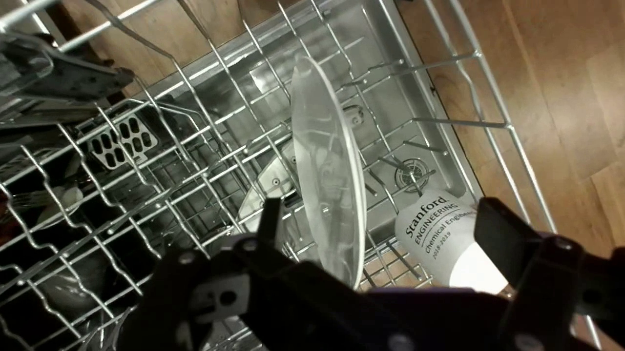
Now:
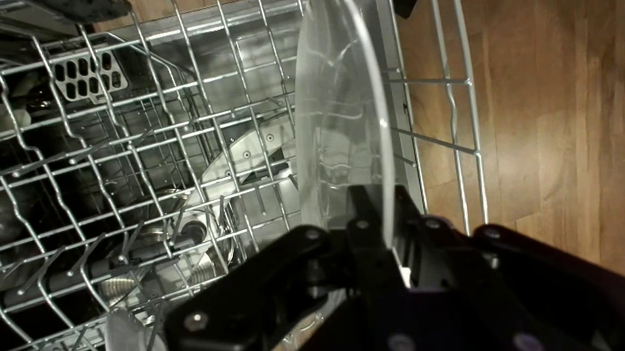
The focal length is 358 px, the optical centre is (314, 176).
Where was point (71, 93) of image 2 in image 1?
[111, 162]
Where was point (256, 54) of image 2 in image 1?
[269, 80]
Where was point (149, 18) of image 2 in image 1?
[168, 73]
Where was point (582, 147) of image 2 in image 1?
out of view
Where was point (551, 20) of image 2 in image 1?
out of view
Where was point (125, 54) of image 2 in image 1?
[150, 114]
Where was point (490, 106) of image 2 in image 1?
[528, 62]
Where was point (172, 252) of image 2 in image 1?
hidden
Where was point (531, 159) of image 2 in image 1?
[590, 106]
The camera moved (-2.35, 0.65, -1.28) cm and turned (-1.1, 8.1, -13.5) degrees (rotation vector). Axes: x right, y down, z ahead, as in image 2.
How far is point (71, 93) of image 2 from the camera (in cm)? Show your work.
Same point in image 1: (111, 162)
Lens distortion: small
Without the rotation = (111, 162) rotated by (1.1, -8.1, 13.5) degrees = (49, 95)
Parallax in x = 49 - 71 = -22 px
Pixels from centre = 49 - 314 = -265 px
Depth = (focal length * move right - pixels from centre * move ahead) / parallax = (358 * (-2.35) - (-265) * (-1.28)) / (-22) = (-841.3 - 339.2) / (-22) = -1180.5 / (-22) = 53.7 cm
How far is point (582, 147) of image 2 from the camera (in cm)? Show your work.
Same point in image 1: out of view, so can't triangulate
Depth: about 120.5 cm
